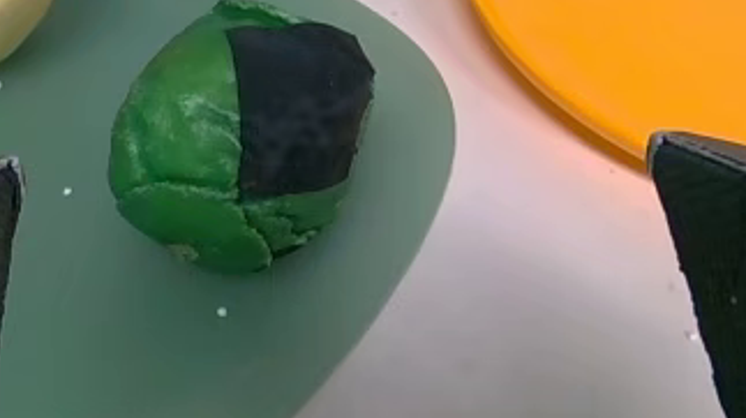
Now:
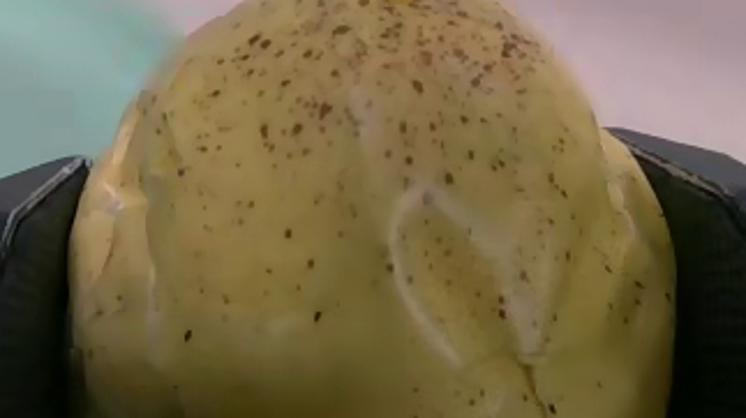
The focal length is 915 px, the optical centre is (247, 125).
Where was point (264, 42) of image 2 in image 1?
moved
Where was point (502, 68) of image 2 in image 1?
moved
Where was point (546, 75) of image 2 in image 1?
moved
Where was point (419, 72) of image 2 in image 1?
moved
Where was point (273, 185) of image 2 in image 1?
moved
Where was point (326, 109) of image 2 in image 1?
moved
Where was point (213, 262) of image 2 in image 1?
moved
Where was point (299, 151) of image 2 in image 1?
moved
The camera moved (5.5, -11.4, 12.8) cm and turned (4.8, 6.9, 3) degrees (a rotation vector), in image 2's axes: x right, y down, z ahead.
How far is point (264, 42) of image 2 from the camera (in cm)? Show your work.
Match in image 1: it moved, so can't triangulate
Estimated depth ~ 8.1 cm
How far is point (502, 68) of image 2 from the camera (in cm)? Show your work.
Match in image 1: it moved, so can't triangulate
Estimated depth ~ 7.8 cm
